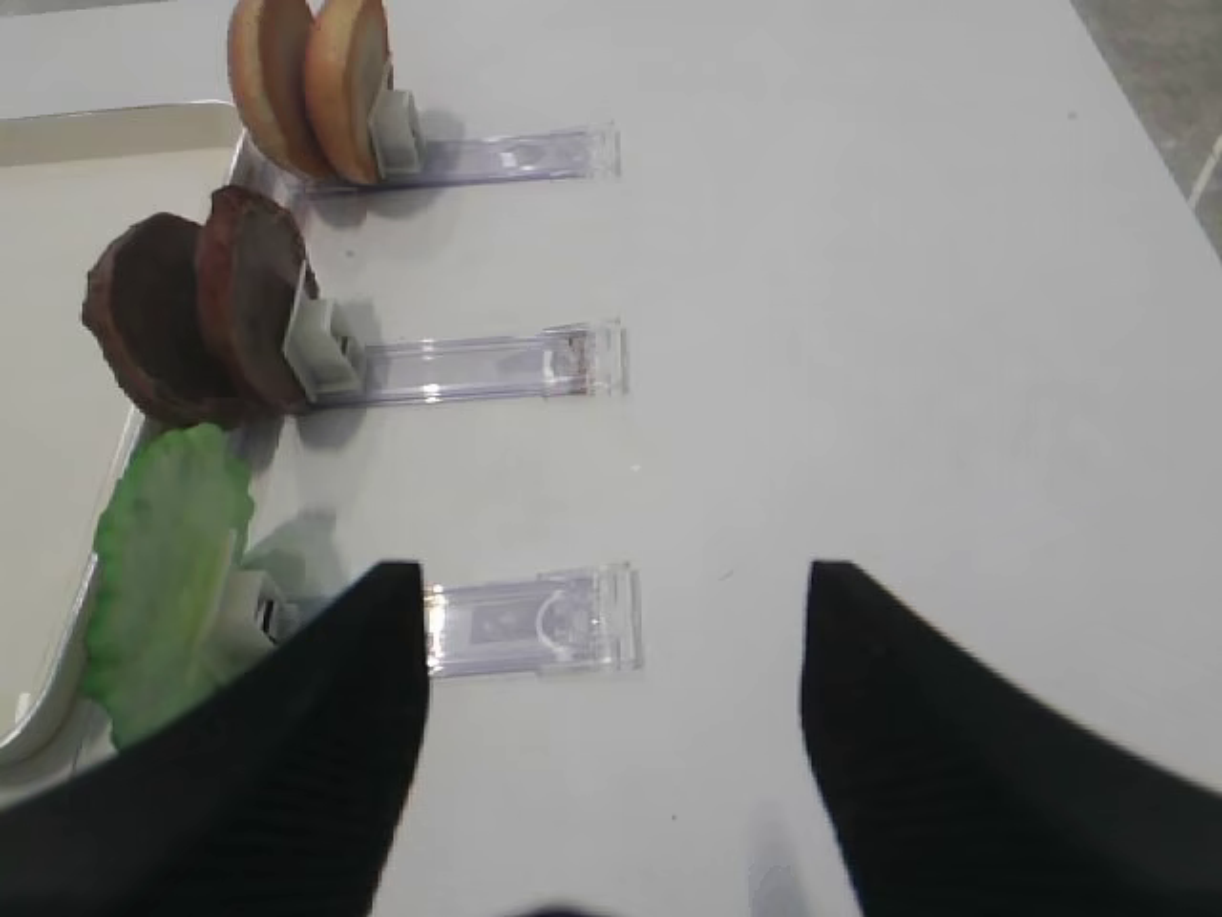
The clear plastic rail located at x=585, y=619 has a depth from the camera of 344 millimeters.
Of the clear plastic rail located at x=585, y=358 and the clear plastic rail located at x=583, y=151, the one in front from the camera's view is the clear plastic rail located at x=585, y=358.
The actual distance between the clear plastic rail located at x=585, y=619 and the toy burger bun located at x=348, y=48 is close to 282 millimeters.
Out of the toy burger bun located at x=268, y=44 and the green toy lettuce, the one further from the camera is the toy burger bun.
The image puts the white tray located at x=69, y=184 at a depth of 519 millimeters.
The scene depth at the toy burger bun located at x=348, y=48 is 430 millimeters.
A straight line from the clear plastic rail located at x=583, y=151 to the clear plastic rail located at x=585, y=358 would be 148 millimeters long.
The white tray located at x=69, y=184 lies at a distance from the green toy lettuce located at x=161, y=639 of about 354 millimeters.
